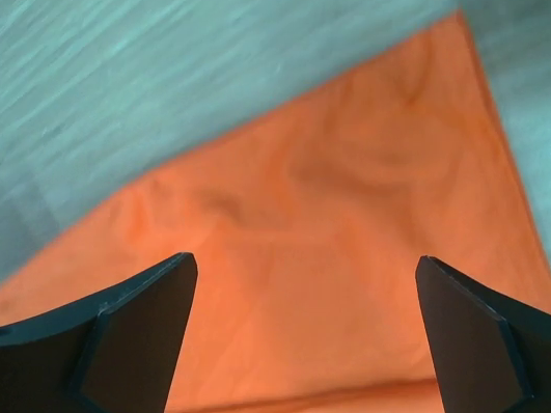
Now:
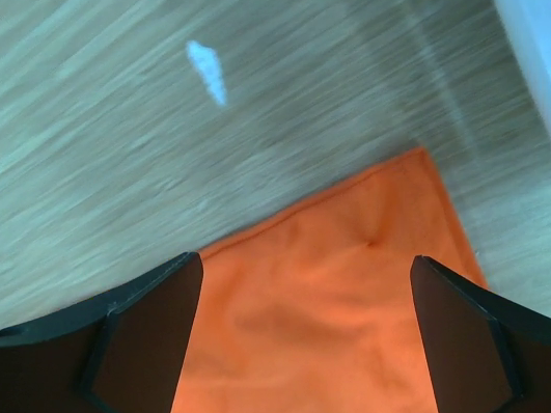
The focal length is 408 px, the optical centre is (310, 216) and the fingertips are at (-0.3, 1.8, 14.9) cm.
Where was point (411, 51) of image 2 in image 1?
out of view
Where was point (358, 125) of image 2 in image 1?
out of view
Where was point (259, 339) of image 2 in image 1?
[308, 192]
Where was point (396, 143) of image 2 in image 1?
[440, 12]
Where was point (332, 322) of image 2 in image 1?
[373, 177]
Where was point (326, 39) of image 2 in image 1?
out of view
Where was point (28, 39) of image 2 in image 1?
out of view
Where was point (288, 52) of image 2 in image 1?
out of view
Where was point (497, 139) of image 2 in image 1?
[527, 8]
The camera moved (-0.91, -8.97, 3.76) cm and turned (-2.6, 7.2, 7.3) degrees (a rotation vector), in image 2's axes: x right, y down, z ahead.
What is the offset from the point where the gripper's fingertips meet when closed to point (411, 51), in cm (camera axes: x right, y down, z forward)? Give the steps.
Match in image 1: out of view, so can't triangulate
Depth by eye: about 15.7 cm
Right of the camera = (x - centre x) * depth / focal length = (411 - 310) * 15.7 / 408 = 3.9 cm
Down from the camera = (y - centre y) * depth / focal length = (51 - 216) * 15.7 / 408 = -6.3 cm
Offset = (right, down, depth) - fingertips = (3.9, -6.3, 15.7) - (-0.3, 1.8, 14.9) = (4.2, -8.1, 0.8) cm
Between the fingers? no
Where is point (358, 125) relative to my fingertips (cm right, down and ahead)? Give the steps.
Match in image 1: out of view, so can't triangulate
Depth by eye: about 17.0 cm
Right of the camera = (x - centre x) * depth / focal length = (358 - 310) * 17.0 / 408 = 2.0 cm
Down from the camera = (y - centre y) * depth / focal length = (125 - 216) * 17.0 / 408 = -3.8 cm
Offset = (right, down, depth) - fingertips = (2.0, -3.8, 17.0) - (-0.3, 1.8, 14.9) = (2.3, -5.6, 2.1) cm
Between the fingers? no
